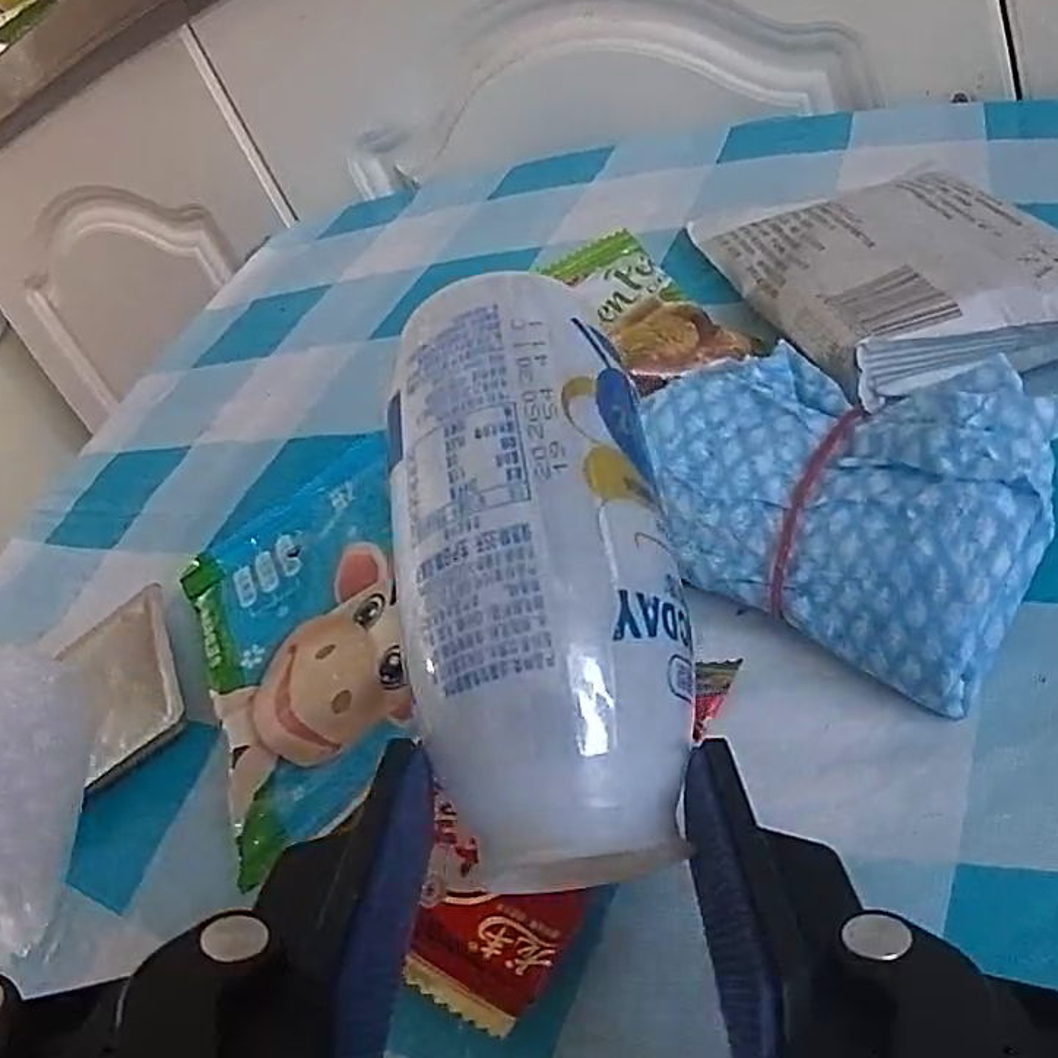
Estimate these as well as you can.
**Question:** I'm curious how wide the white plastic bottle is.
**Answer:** 38 millimetres

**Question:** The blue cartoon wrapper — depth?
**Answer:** 220 millimetres

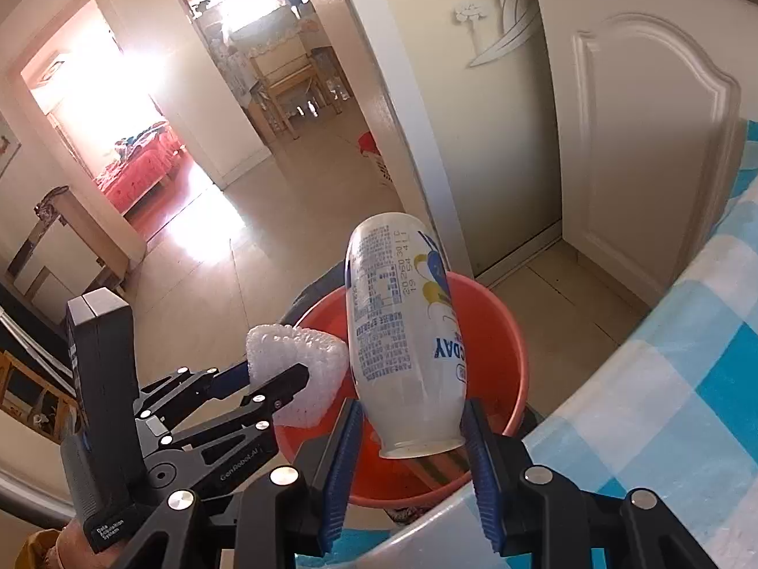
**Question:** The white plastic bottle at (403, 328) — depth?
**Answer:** 116 millimetres

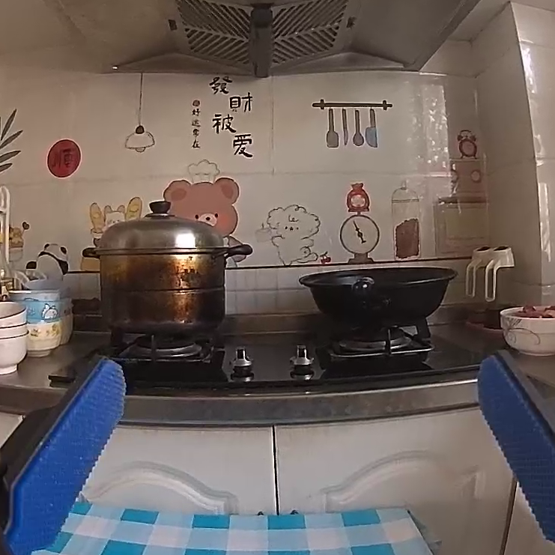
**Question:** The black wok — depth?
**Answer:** 802 millimetres

